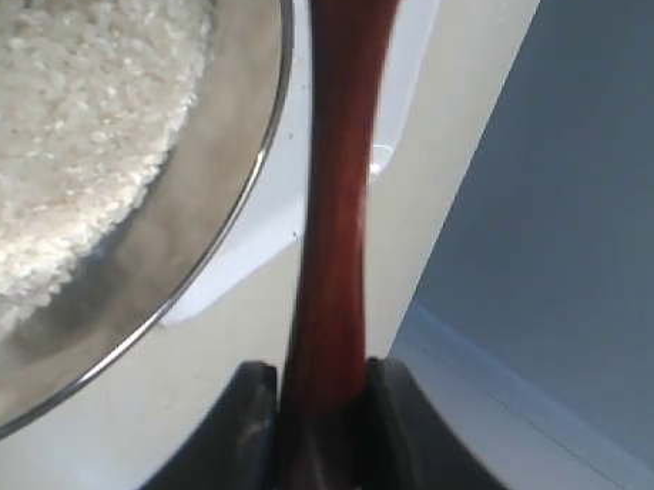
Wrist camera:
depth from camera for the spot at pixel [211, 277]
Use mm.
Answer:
Approx. 342 millimeters
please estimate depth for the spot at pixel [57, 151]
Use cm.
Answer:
Approx. 17.0 centimeters
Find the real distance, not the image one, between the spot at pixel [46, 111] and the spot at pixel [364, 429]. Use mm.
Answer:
Approx. 108 millimeters
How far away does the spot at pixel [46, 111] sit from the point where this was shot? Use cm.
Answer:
Approx. 16.4 centimeters
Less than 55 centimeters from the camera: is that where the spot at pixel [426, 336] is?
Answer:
No
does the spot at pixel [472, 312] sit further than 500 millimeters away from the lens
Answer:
Yes
